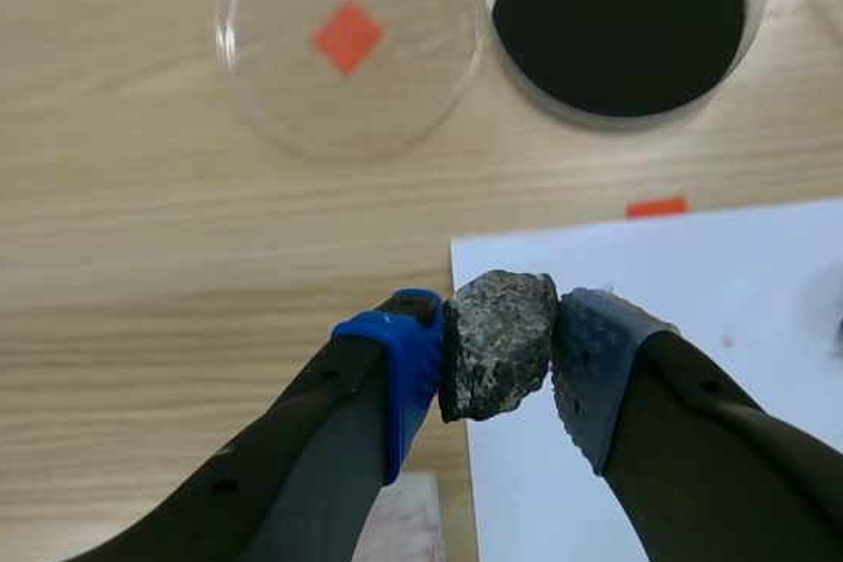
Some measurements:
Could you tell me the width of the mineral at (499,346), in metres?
0.02

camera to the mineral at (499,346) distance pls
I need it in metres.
0.13

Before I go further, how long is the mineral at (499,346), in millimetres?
32

